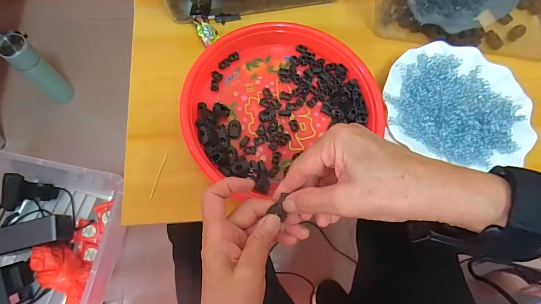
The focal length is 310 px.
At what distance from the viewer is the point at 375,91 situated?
0.396m

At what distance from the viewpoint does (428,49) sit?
1.408 ft

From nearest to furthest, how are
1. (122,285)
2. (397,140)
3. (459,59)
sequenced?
1. (397,140)
2. (459,59)
3. (122,285)

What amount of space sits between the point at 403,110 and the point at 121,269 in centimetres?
75.2

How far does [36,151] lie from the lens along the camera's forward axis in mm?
971

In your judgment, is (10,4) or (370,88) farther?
(10,4)

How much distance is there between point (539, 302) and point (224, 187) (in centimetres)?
64.6

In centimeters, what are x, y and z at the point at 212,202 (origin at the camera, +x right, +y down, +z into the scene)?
(-5.1, 4.3, 26.3)

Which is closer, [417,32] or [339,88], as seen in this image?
[339,88]

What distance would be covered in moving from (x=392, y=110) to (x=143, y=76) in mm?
320

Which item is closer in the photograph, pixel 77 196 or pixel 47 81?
pixel 77 196

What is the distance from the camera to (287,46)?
1.401ft

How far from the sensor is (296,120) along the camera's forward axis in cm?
39.3

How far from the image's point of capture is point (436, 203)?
0.210 meters

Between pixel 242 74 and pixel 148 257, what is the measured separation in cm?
64.4

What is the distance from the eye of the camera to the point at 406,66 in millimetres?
418

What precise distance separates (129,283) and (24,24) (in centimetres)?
92.4

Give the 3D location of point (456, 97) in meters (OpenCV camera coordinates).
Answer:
(0.237, -0.070, 0.418)

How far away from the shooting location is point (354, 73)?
16.21 inches

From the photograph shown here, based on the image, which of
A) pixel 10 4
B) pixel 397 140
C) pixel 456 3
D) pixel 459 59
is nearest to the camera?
pixel 397 140

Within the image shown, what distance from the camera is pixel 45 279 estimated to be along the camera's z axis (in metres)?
0.520

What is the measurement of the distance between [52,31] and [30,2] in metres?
0.104

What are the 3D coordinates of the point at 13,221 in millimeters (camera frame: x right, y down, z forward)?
(-524, 142, 593)
